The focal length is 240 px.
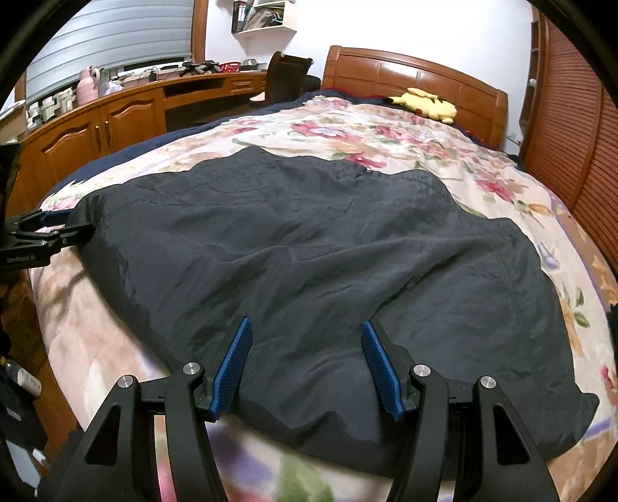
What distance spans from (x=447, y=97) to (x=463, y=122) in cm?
21.4

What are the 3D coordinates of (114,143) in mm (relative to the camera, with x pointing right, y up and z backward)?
(-889, 495, -755)

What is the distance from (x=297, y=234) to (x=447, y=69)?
1.937 meters

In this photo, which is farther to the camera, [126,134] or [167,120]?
[167,120]

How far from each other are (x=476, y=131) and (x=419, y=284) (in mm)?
1833

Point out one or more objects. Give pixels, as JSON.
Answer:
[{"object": "dark garment", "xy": [309, 251]}]

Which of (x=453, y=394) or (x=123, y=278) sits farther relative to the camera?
(x=123, y=278)

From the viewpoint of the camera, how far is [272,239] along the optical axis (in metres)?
0.167

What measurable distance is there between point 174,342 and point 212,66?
188.7 cm

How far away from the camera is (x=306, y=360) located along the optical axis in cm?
10.8

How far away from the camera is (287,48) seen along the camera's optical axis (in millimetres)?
1539

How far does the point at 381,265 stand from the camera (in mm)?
153

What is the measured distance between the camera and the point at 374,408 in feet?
0.280

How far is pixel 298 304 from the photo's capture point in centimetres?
12.8

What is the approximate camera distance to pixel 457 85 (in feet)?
3.924

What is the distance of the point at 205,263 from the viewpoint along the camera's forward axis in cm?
13.5

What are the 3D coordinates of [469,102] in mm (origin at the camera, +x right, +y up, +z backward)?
(1149, 1077, -1213)

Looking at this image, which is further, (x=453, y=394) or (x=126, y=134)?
(x=126, y=134)
